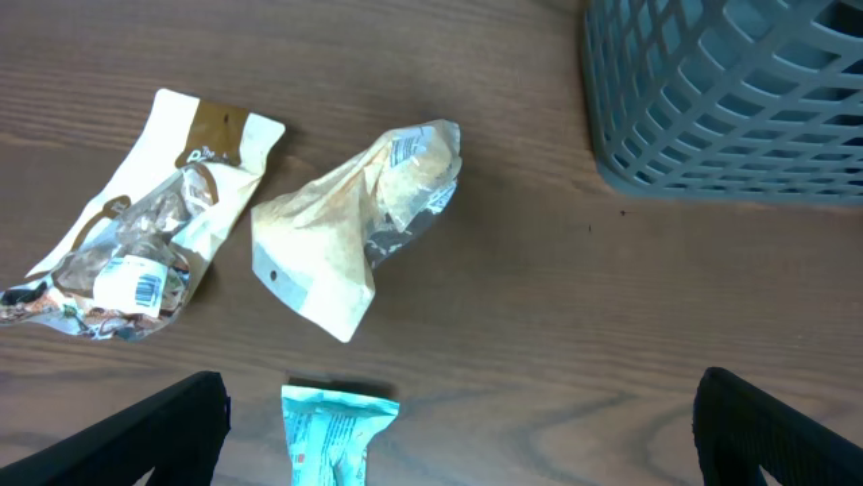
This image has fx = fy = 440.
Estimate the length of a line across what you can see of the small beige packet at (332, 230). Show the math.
Real size ≈ 17.1 cm
Endpoints: (282, 301), (406, 128)
Size in pixels = sqrt((406 - 282)^2 + (301 - 128)^2) = 213 px
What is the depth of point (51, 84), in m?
0.399
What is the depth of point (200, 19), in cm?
43.6
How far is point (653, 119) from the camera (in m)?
0.303
